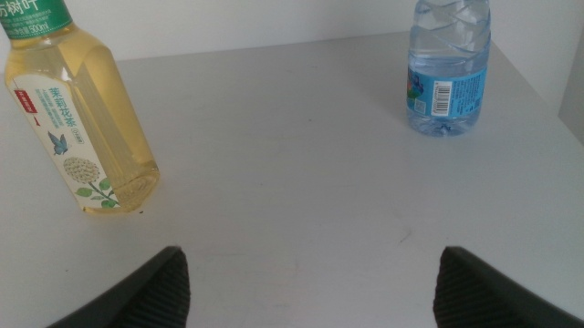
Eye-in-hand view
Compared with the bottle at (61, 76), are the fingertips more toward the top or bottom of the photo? bottom
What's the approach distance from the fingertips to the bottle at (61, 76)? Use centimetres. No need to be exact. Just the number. 17
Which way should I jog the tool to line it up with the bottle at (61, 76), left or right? left
